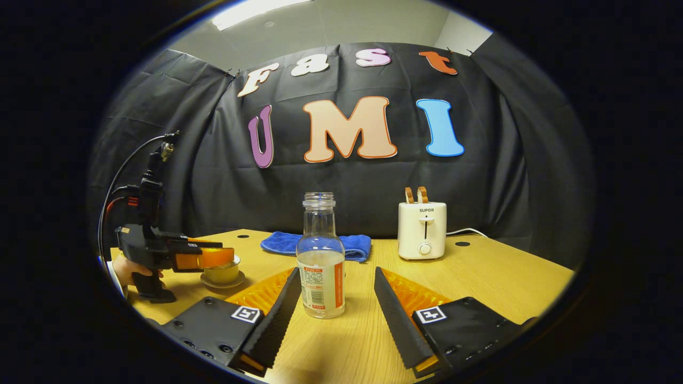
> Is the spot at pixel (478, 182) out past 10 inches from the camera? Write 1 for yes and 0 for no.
1
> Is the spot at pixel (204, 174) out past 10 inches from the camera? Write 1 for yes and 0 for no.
1
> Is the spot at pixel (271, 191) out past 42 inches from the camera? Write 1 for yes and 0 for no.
0
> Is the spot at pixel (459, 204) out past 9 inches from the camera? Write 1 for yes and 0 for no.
1
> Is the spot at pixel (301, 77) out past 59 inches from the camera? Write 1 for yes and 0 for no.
0
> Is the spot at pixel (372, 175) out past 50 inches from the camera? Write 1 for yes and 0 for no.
0
